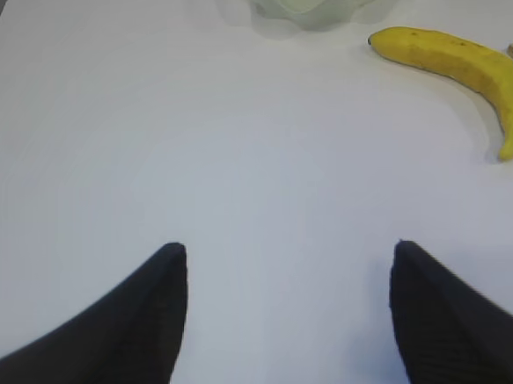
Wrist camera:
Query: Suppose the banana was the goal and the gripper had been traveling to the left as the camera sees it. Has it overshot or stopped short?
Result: overshot
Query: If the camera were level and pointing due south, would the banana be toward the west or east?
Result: west
